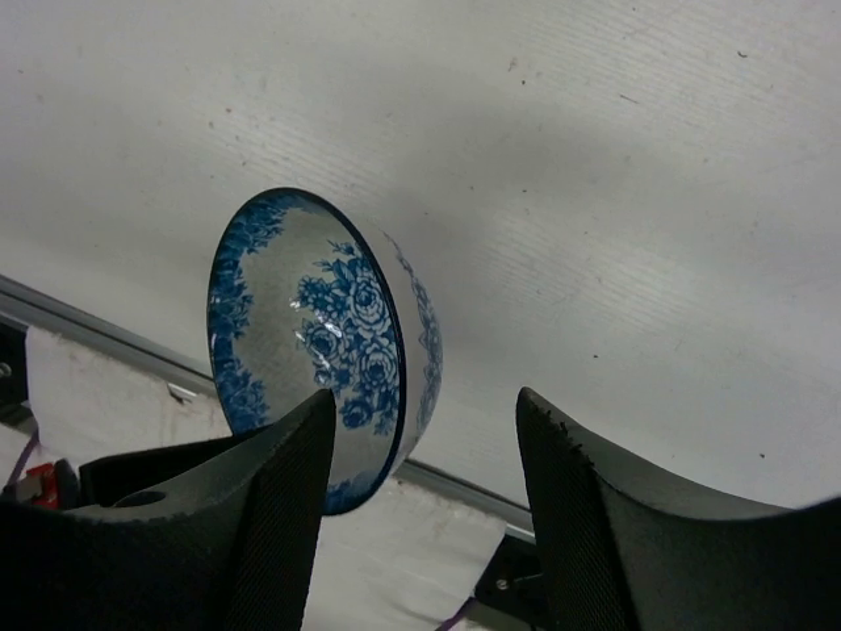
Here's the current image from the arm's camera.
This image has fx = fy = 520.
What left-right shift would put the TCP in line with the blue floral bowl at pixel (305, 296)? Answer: Left 0.054 metres.
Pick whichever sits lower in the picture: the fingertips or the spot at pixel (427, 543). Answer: The spot at pixel (427, 543).
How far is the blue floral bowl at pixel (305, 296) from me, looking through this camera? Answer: 0.229 metres.
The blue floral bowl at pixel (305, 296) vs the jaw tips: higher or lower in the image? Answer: Higher.
